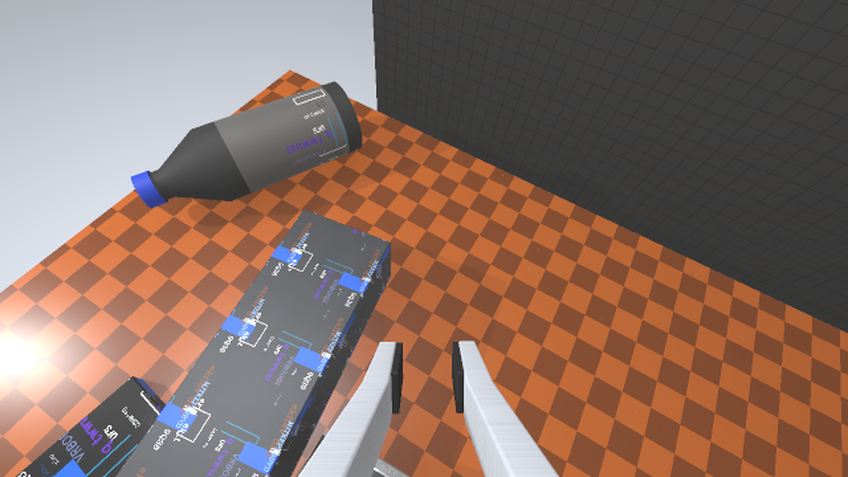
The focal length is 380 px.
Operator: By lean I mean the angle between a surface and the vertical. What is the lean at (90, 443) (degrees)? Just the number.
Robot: 90
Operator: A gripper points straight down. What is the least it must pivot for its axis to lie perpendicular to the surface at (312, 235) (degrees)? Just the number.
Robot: 0
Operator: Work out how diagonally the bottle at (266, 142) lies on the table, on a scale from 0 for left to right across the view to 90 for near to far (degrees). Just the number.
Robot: 33
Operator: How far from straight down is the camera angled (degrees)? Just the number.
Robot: 31
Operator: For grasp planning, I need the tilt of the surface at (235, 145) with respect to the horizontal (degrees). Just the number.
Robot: 30
